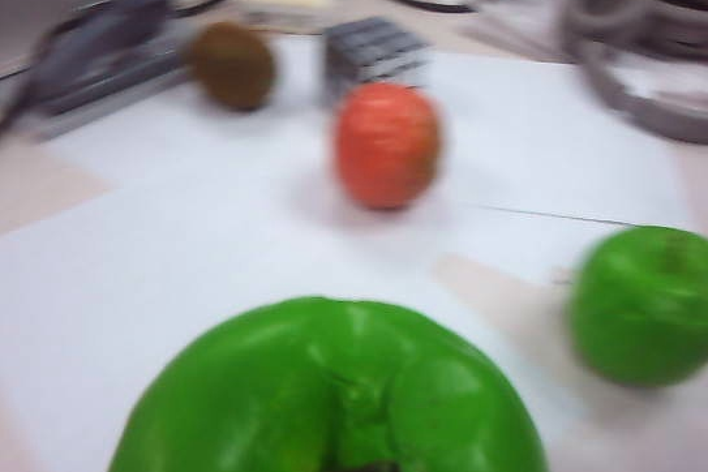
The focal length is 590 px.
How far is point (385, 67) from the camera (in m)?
0.41
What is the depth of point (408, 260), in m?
0.36
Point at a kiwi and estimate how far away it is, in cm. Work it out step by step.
Location: (231, 60)
Edges: (191, 44), (272, 85)
Size in pixels = √((272 − 191)² + (85 − 44)²) = 91 px
True size ≈ 6.2 cm
Depth = focal length × true size ÷ size in pixels = 590 × 6.2 ÷ 91 = 40.2 cm
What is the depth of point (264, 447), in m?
0.09
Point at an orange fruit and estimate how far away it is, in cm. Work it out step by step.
Location: (387, 142)
Edges: (387, 82), (387, 207)
Size in pixels = 207 − 82 = 125 px
True size ≈ 7.3 cm
Depth = focal length × true size ÷ size in pixels = 590 × 7.3 ÷ 125 = 34.5 cm
